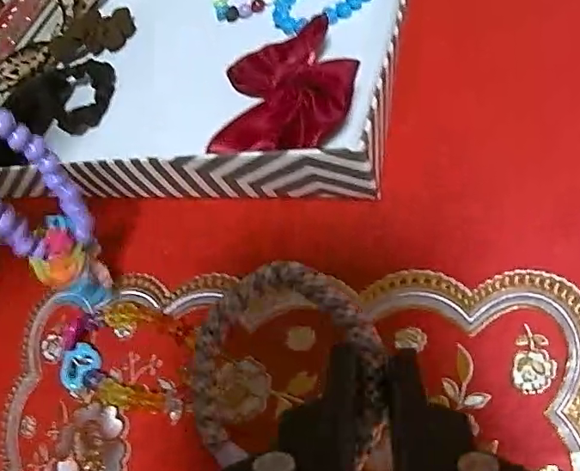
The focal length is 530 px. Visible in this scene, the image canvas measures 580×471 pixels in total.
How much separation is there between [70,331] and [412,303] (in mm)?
173

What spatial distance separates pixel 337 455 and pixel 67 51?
40.1cm

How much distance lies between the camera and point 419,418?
93mm

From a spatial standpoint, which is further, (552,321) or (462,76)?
(462,76)

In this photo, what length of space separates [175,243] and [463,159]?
144 mm

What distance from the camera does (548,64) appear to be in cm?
23.8

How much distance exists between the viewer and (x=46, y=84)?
349 mm

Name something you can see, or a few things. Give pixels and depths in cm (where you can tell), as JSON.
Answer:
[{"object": "purple bracelet", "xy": [30, 187]}, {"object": "grey bracelet", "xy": [284, 296]}, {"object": "box", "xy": [251, 174], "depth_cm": 23.3}]

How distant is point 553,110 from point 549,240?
2.83 inches

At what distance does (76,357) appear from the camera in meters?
0.236

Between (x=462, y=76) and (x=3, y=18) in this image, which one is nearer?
(x=462, y=76)

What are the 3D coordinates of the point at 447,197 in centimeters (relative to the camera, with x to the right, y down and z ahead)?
(6.8, -1.7, 22.0)

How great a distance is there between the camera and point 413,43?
0.902 ft

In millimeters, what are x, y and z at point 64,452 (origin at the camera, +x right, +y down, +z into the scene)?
(-111, 103, 221)

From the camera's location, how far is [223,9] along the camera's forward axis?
342 mm

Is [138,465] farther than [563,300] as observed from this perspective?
Yes

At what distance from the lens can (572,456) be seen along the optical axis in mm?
152

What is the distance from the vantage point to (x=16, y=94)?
34.0cm
